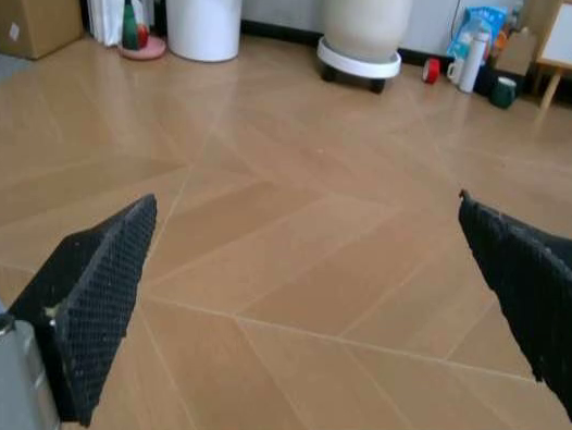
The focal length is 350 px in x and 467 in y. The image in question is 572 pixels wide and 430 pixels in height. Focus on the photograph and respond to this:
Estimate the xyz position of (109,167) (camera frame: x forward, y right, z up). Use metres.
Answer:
(0.966, -0.498, 0.101)

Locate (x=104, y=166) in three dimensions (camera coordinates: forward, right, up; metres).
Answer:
(0.969, -0.512, 0.104)

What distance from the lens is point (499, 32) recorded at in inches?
72.09

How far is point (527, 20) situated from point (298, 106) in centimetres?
131.3

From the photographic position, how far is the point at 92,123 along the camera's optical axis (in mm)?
1116

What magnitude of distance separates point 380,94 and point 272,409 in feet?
4.421

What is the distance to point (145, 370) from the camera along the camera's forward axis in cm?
59.4

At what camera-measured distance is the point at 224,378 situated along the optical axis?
0.608m

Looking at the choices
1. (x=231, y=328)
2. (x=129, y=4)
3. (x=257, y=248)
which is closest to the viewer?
(x=231, y=328)

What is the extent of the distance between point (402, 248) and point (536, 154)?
0.904 metres

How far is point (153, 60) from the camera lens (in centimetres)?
157.9

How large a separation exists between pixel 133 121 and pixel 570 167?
5.379 feet

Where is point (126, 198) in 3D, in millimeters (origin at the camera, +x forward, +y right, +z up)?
(885, -409, 31)

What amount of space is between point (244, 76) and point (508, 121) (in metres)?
1.223

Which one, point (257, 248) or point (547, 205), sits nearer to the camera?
point (257, 248)

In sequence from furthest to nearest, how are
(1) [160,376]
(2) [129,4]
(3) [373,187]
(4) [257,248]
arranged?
(2) [129,4], (3) [373,187], (4) [257,248], (1) [160,376]

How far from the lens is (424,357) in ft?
2.301

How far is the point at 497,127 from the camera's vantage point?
1.571m

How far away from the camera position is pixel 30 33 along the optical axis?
4.414 feet

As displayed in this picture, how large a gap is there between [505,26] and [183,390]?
2.074m

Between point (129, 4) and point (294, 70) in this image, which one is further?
point (294, 70)

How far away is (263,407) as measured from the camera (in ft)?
1.920

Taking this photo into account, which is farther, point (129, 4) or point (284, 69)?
point (284, 69)
